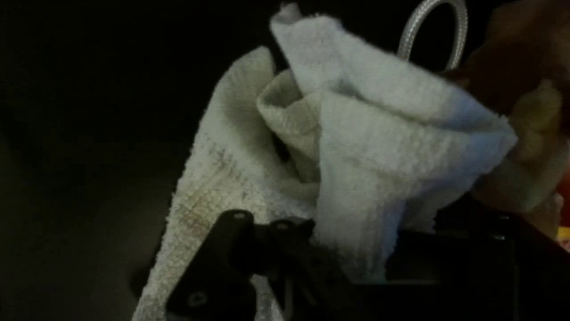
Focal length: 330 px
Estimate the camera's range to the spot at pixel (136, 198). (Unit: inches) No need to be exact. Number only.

7

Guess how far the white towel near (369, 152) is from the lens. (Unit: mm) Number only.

113

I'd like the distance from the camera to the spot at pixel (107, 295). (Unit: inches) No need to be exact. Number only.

8

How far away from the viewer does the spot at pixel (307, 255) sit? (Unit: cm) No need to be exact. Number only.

10

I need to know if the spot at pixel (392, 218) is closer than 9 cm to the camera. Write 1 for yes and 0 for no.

0

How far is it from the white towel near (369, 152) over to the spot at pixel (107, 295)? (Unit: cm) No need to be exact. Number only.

18

